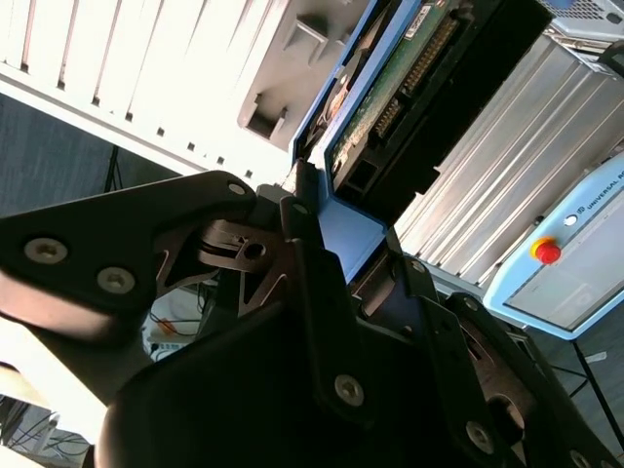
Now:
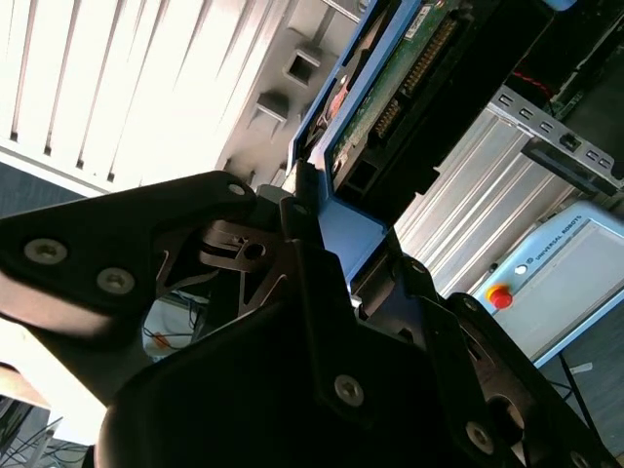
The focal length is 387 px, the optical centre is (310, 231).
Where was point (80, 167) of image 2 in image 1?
[96, 104]
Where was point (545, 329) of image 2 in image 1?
[590, 290]
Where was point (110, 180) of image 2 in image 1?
[128, 120]
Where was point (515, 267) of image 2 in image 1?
[564, 217]
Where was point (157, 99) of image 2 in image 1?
[183, 24]
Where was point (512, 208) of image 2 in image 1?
[561, 153]
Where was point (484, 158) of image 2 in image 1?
[534, 95]
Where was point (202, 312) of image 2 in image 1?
[211, 295]
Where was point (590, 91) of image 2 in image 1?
out of view
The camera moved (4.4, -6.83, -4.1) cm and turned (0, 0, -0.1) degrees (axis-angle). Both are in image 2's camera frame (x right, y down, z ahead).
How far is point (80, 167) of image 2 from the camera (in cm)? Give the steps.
In image 1: (96, 104)
Lens distortion: small
Without the rotation = (96, 104) rotated by (0, 0, 0.1) degrees = (96, 104)
Disparity in y = 104 − 167 = -63 px
Pixels from centre = 104 − 231 = -127 px
Depth = (focal length × move down − pixels from centre × move ahead) / disparity = (387 × (-6.83) − (-127) × (-4.1)) / (-63) = (-2643.21 − 520.7) / (-63) = -3163.91 / (-63) = 50.2 cm
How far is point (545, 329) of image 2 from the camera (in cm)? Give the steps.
In image 1: (590, 290)
Lens distortion: small
Without the rotation = (590, 290) rotated by (0, 0, 0.1) degrees = (590, 290)
Disparity in x = 590 − 545 = 45 px
Pixels from centre = 590 − 310 = 280 px
Depth = (focal length × move right − pixels from centre × move ahead) / disparity = (387 × 4.4 − 280 × (-4.1)) / 45 = (1702.8 − (-1148)) / 45 = 2850.8 / 45 = 63.4 cm
